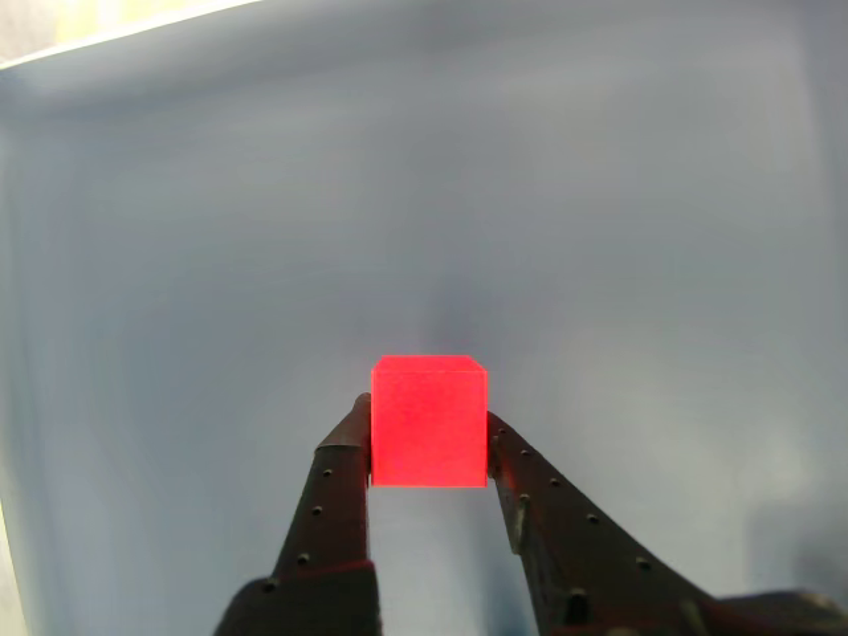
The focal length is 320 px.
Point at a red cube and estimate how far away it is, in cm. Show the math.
Location: (427, 420)
Edge pixels: (370, 421), (486, 421)
Size in the image = 486 - 370 = 116 px
Physical size: about 3.8 cm
Depth = focal length * physical size / size in the image = 320 * 3.8 / 116 = 10.5 cm
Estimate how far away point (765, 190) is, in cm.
18.3
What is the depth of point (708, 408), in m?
0.189
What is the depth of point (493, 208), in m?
0.191
